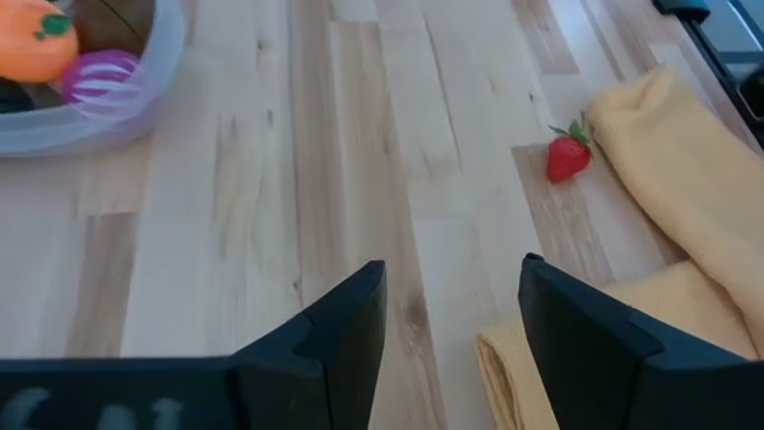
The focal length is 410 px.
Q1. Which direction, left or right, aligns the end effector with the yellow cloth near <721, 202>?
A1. Right

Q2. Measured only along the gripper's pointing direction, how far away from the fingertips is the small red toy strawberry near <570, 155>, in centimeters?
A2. 19.6 centimeters

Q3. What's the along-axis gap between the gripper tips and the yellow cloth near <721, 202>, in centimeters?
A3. 18.9 centimeters

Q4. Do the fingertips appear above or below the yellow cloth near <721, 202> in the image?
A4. Below

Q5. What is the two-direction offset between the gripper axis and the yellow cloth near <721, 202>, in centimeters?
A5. 21.7 centimeters right; 4.6 centimeters down

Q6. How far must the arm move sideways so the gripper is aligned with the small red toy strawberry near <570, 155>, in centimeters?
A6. 10.4 centimeters right

